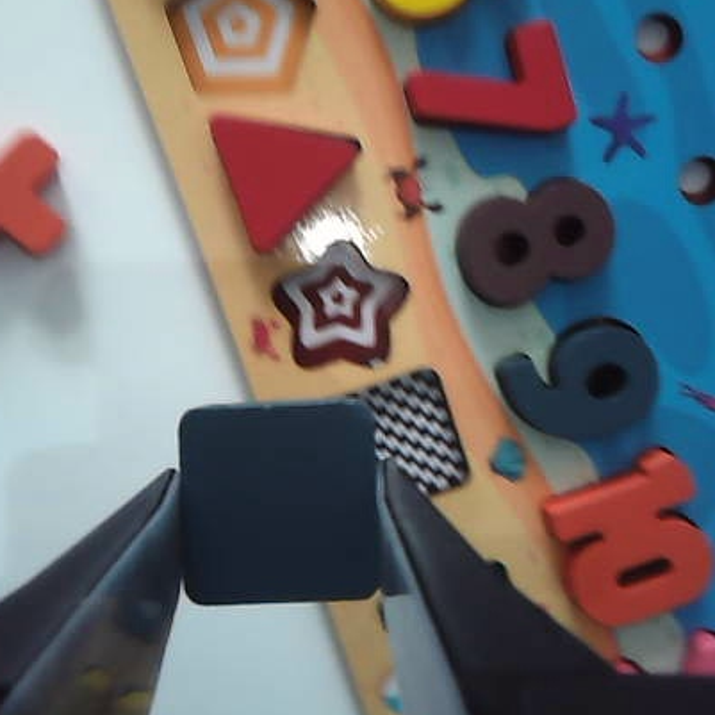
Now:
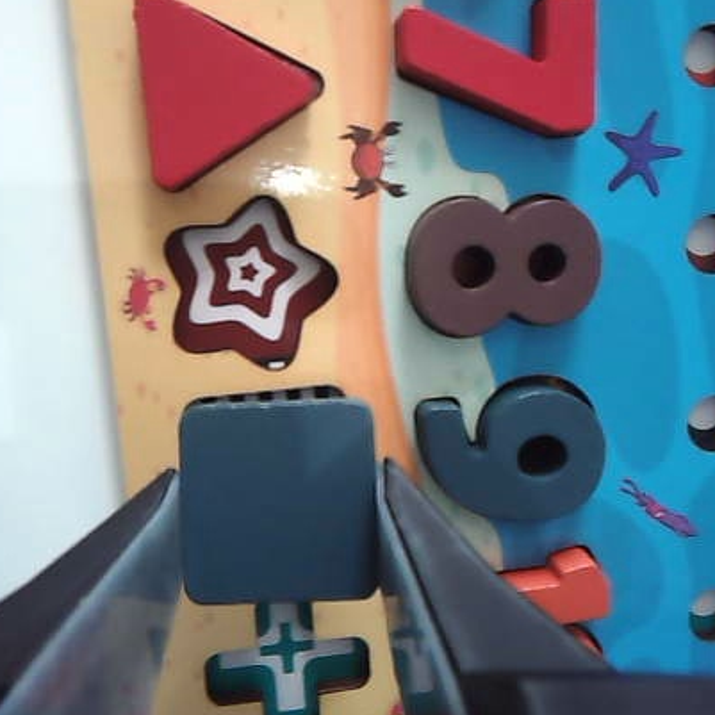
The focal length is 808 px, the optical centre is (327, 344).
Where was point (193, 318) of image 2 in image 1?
[305, 343]
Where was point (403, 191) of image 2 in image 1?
[442, 207]
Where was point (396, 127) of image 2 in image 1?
[423, 161]
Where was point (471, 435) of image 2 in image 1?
[545, 380]
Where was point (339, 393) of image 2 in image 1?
[432, 373]
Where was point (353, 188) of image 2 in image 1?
[403, 214]
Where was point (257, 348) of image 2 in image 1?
[359, 354]
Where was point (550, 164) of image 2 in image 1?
[551, 155]
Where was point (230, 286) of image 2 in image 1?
[327, 312]
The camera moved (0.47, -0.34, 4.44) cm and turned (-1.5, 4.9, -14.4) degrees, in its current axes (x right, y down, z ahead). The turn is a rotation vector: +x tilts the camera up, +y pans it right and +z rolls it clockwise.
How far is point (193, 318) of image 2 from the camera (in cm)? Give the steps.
Same point in image 1: (305, 343)
Lens distortion: small
With the camera's turn undone = (305, 343) rotated by (1.5, -4.9, 14.4) degrees = (240, 308)
Disparity in x = 240 - 193 = 47 px
Pixels from centre = 240 - 327 = -87 px
Depth = (focal length * move right - pixels from centre * move ahead) / disparity = (808 * 0.47 - (-87) * 4.44) / 47 = (379.76 - (-386.28)) / 47 = 766.04 / 47 = 16.3 cm
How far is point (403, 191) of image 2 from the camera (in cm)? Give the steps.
Same point in image 1: (442, 207)
Lens distortion: small
With the camera's turn undone = (442, 207) rotated by (1.5, -4.9, 14.4) degrees = (406, 211)
Disparity in y = 211 - 191 = 20 px
Pixels from centre = 211 - 344 = -133 px
Depth = (focal length * move down - pixels from centre * move ahead) / disparity = (808 * (-0.34) - (-133) * 4.44) / 20 = (-274.72 - (-590.52)) / 20 = 315.8 / 20 = 15.8 cm
